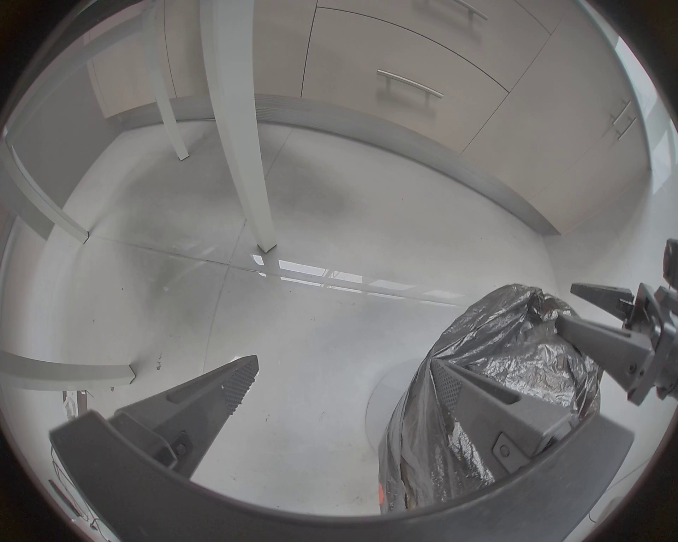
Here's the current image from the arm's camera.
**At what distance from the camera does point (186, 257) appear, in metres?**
0.266 m

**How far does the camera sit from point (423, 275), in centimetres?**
35.7 cm

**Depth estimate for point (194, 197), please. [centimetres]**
30.9 cm

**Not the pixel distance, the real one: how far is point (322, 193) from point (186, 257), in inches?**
11.7 in

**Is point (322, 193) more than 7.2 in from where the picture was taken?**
Yes

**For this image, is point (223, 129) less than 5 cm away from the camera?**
No

